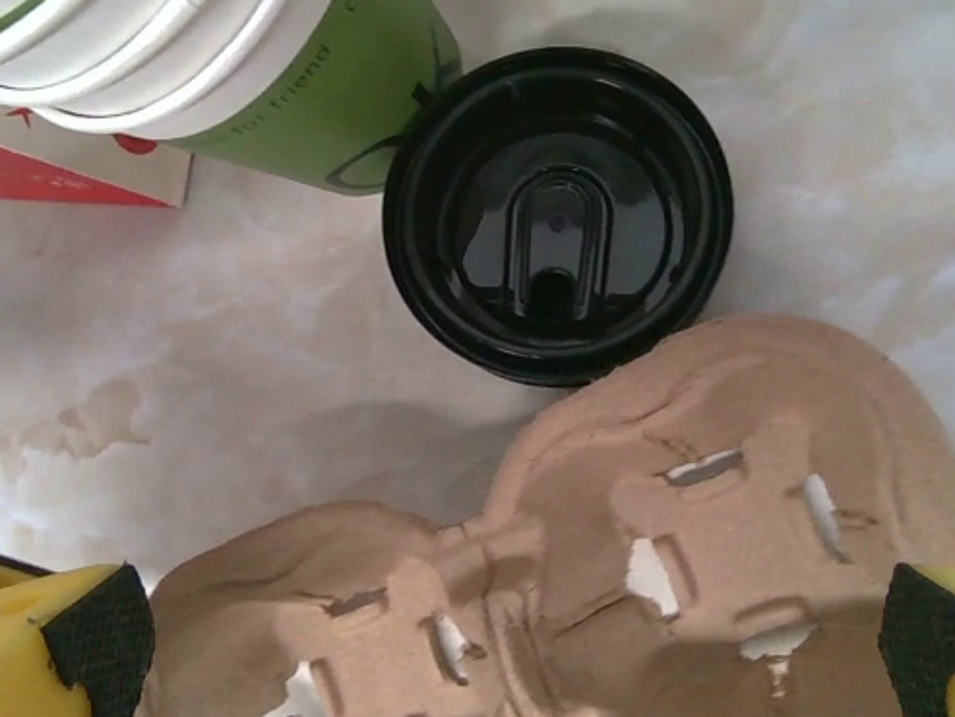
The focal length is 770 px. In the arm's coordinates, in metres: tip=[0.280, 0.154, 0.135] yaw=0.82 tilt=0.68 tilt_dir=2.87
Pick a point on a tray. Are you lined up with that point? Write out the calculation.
Tray: at (669, 561)
Where the gripper would land if lowered straight down: (669, 506)
Gap right in the image ≈ -0.001 m
Gap up in the image ≈ -0.015 m
Image right, in the arm's axes = (cos(yaw), sin(yaw)) = (cos(0.82), sin(0.82)) = (0.682, 0.731)
Image up, in the arm's axes = (-sin(yaw), cos(yaw)) = (-0.731, 0.682)
Move = gap right × image right + gap up × image up = -0.001 × (0.682, 0.731) + (-0.015) × (-0.731, 0.682) = (0.010, -0.011) m
New position = tip + move = (0.280, 0.154) + (0.010, -0.011) = (0.290, 0.143) m
Length of the move = √(0.010² + (-0.011)²) = 0.015 m
Lined up (within 0.02 m)? 0.015 < 0.02, so yes
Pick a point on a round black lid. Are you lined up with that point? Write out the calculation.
Round black lid: at (558, 212)
Where the gripper would land if lowered straight down: (669, 506)
Gap right in the image ≈ -0.023 m
Gap up in the image ≈ 0.078 m
Image right, in the arm's axes = (cos(yaw), sin(yaw)) = (cos(0.82), sin(0.82)) = (0.682, 0.731)
Image up, in the arm's axes = (-sin(yaw), cos(yaw)) = (-0.731, 0.682)
Move = gap right × image right + gap up × image up = -0.023 × (0.682, 0.731) + 0.078 × (-0.731, 0.682) = (-0.073, 0.036) m
New position = tip + move = (0.280, 0.154) + (-0.073, 0.036) = (0.207, 0.190) m
Length of the move = √((-0.073)² + 0.036²) = 0.081 m
Lined up (within 0.02 m)? 0.081 ≥ 0.02, so no
